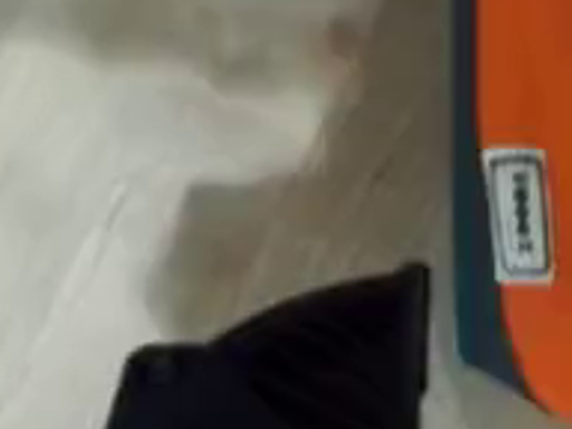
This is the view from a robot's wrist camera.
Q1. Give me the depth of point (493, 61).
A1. 0.294m

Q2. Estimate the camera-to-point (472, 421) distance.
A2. 0.339m

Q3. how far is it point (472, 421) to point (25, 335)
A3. 0.139m

